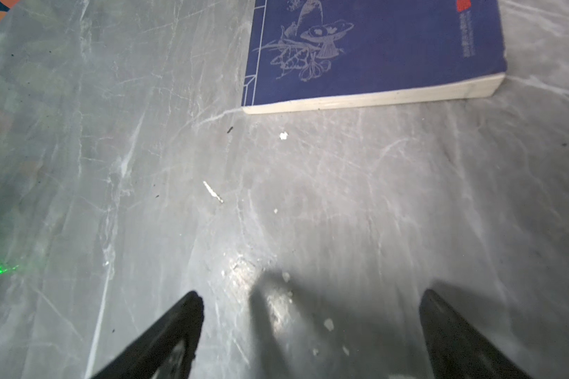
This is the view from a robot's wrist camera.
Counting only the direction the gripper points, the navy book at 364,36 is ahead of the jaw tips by 8.2 cm.
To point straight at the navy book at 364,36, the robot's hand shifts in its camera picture up.
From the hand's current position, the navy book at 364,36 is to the right.
